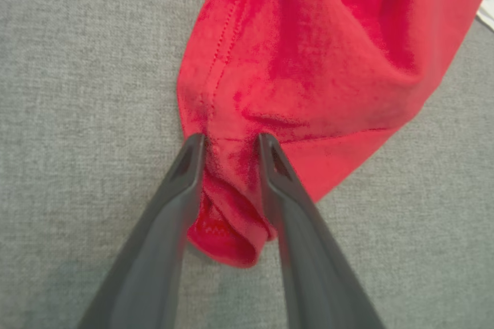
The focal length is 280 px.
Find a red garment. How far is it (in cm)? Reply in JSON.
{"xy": [338, 12], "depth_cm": 10.4}
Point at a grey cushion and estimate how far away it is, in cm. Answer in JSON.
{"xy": [26, 23], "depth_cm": 10.1}
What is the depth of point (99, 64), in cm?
10.5
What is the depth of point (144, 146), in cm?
10.2
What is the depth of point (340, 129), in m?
0.113
